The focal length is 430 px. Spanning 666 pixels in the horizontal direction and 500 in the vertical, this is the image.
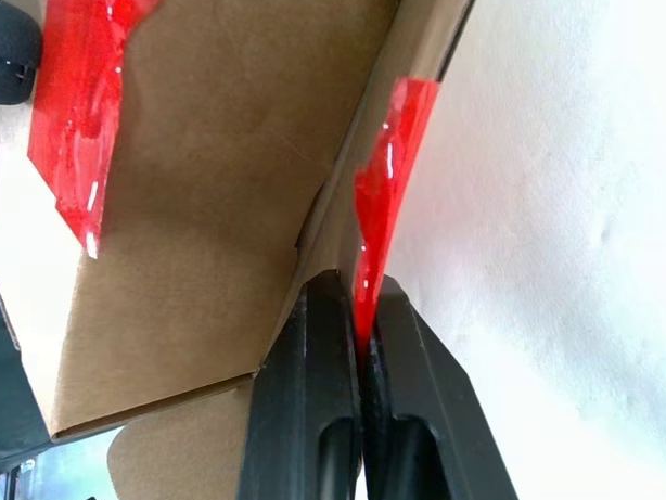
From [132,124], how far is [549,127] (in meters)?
0.094

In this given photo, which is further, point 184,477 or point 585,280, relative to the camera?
point 184,477

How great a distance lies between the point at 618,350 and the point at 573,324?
0.011m

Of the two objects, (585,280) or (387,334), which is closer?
(387,334)

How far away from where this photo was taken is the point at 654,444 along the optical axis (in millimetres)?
97

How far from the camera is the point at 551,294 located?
0.352 ft

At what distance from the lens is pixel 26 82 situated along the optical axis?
0.098 metres

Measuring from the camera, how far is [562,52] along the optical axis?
102 millimetres

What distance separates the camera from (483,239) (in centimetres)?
11.6

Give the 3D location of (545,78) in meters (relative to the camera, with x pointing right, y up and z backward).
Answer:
(0.052, 0.042, -0.105)

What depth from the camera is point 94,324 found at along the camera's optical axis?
0.097 meters

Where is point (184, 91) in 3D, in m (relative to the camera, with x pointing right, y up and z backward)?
(-0.027, 0.029, -0.077)

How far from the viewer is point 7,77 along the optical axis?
0.094 meters

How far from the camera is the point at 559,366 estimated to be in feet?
0.354

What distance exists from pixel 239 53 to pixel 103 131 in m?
0.029

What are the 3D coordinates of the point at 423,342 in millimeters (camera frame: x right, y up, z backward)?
(14, -14, -66)

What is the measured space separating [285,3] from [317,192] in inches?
1.95

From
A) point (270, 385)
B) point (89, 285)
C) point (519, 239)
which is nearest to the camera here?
point (270, 385)

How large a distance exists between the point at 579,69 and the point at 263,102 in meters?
0.075

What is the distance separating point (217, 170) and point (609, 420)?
10.9 centimetres

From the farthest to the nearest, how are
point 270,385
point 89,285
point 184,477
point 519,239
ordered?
point 184,477
point 519,239
point 89,285
point 270,385

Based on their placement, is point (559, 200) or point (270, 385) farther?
point (559, 200)

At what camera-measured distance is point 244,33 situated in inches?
3.08
